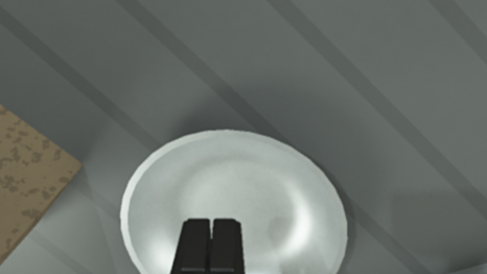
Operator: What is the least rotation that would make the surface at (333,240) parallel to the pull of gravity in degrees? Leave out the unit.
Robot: 34
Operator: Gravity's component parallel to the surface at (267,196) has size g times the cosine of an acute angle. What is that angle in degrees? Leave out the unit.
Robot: 90
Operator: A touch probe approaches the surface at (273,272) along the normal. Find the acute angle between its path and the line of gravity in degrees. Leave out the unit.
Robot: 36
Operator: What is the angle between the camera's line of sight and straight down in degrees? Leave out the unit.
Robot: 25
